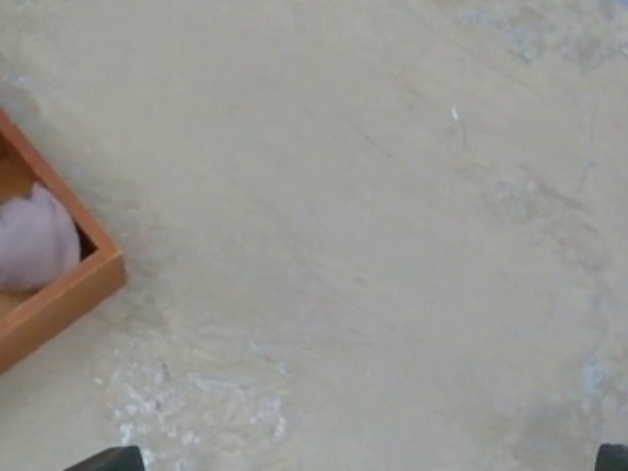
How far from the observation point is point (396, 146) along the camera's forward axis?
441 mm

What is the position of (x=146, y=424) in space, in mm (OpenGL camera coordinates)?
(-79, -90, -367)

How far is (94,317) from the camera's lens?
0.381 meters

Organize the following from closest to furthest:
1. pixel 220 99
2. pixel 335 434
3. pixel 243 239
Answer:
pixel 335 434, pixel 243 239, pixel 220 99

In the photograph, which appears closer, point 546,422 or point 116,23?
point 546,422

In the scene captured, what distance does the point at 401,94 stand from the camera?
1.490ft

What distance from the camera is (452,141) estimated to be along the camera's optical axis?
44.9 centimetres

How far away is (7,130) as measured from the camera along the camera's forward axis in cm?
35.5

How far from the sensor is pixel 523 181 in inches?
17.62

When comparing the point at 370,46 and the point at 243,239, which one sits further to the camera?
the point at 370,46

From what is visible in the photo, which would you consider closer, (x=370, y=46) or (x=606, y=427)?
(x=606, y=427)

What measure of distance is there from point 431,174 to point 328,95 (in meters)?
0.075

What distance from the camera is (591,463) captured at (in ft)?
1.293

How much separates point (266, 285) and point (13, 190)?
0.133 meters

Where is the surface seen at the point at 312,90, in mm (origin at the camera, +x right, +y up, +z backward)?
(0, 83, -445)

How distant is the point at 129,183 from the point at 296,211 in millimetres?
88

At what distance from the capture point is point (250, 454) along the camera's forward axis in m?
0.370

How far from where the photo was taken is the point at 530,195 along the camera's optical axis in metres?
0.445

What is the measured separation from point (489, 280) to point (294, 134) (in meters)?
0.136

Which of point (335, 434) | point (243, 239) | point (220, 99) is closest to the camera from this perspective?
point (335, 434)

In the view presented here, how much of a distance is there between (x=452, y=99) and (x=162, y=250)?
0.194 m

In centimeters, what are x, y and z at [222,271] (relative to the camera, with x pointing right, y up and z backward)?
(-4.6, -1.9, -39.9)

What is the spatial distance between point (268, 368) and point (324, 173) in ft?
0.372
